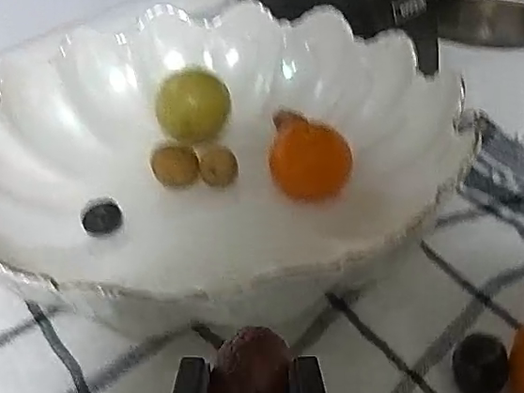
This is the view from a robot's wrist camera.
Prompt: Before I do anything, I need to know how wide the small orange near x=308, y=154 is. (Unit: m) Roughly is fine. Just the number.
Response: 0.05

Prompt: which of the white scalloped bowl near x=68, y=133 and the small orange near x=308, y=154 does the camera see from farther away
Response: white scalloped bowl

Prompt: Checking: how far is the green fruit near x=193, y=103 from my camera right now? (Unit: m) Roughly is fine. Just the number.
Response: 0.35

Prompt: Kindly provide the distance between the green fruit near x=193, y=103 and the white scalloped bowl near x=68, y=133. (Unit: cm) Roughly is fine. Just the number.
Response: 9

